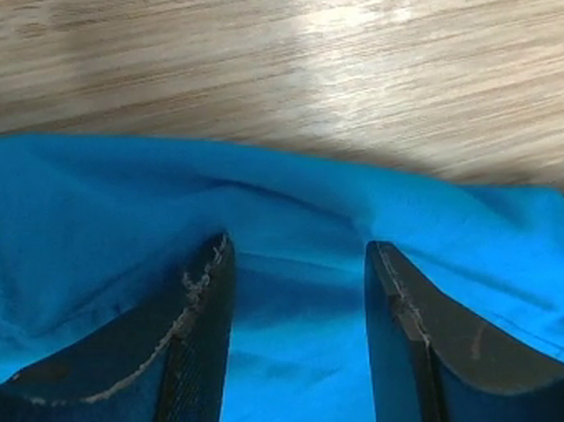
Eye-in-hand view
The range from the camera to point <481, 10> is 14.4 cm.
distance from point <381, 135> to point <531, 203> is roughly 4.9 cm
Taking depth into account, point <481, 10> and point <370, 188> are 4.8 cm apart.
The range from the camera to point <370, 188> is 15.1 cm.
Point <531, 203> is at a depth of 17.1 cm.
